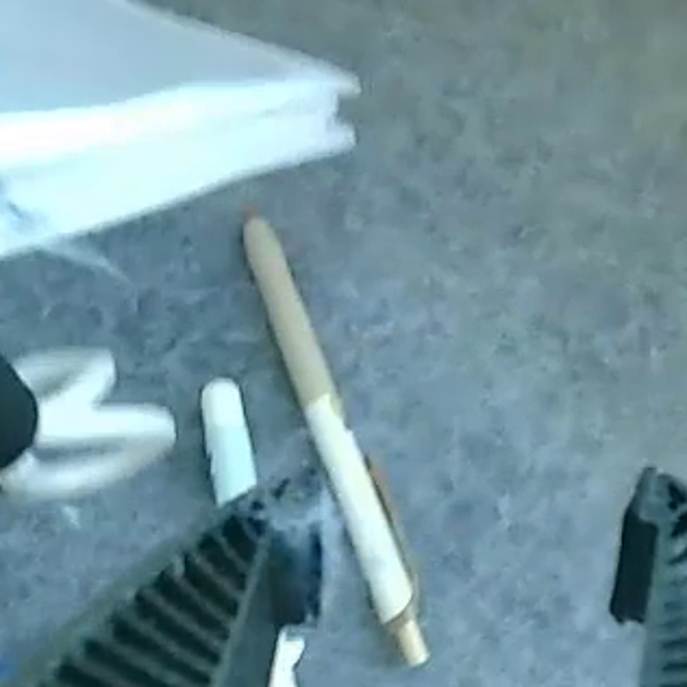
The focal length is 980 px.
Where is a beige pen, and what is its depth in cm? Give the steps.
Location: (381, 555)
Endpoints: (255, 217), (420, 663)
Size in the image = √((420 - 255)² + (663 - 217)²) = 476 px
Actual size ≈ 13.9 cm
Depth = focal length × actual size / size in the image = 980 × 13.9 / 476 = 28.6 cm
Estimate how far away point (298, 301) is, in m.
0.295
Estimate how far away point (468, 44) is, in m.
0.345
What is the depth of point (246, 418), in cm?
28.2
